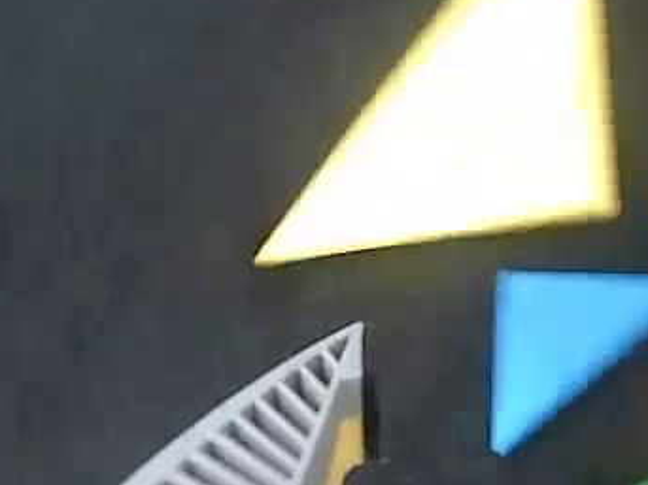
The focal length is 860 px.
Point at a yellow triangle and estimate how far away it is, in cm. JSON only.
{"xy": [484, 134], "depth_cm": 16.9}
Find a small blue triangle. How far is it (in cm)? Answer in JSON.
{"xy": [563, 325], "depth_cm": 16.5}
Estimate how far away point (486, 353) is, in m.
0.166
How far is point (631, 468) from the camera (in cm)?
16.2
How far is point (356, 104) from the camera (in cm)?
17.4
